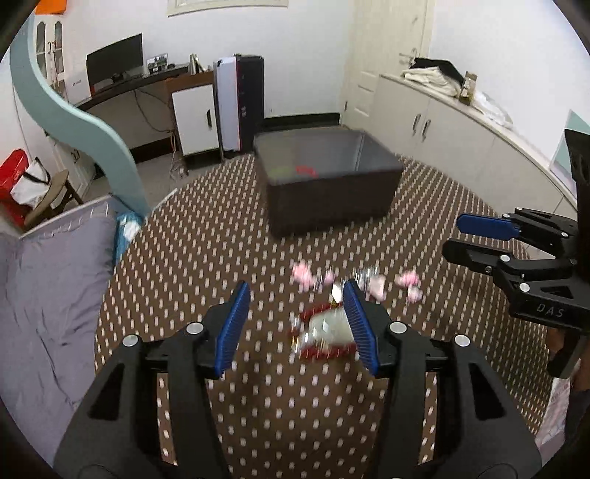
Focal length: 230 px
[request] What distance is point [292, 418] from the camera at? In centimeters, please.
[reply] Approximately 11.2 cm.
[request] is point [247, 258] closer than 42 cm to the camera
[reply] Yes.
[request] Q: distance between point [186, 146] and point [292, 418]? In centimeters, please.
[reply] That's roughly 159.2 cm.
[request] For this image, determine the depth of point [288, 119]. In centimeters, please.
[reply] Looks like 212.5 cm.
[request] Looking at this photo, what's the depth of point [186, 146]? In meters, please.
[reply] Point [186, 146] sits about 1.348 m away.
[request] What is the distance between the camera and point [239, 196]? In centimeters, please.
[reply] 26.4 cm or so.
